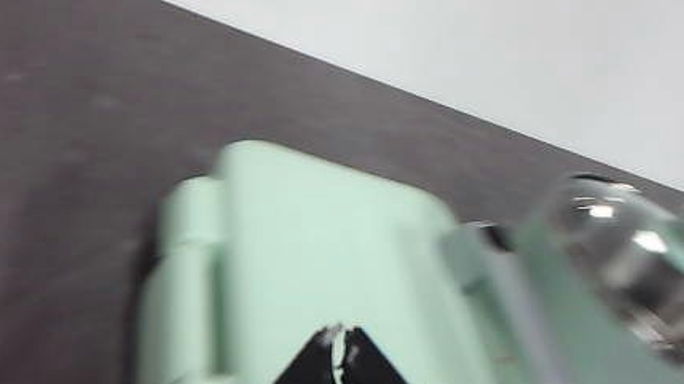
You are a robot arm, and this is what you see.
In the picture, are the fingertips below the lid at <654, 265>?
yes
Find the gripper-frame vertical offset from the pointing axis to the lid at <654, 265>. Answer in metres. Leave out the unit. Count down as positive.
0.124
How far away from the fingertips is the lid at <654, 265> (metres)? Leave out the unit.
0.350
